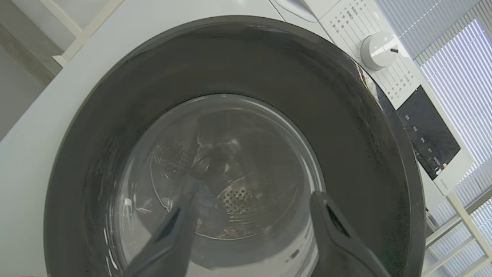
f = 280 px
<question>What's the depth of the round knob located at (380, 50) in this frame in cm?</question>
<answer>About 39.7 cm.</answer>
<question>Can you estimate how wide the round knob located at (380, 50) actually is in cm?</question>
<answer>About 5.8 cm.</answer>
